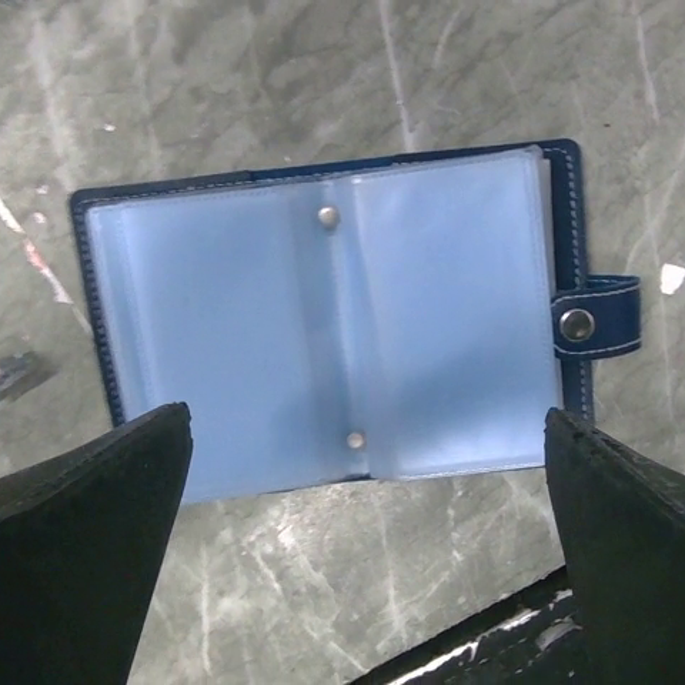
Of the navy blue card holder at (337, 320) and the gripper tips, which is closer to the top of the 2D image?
The navy blue card holder at (337, 320) is closer to the top edge than the gripper tips.

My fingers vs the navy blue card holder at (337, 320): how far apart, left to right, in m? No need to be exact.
Should be 0.01 metres left.

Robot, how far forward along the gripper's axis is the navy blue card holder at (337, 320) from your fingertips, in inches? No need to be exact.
2 inches from the fingertips.

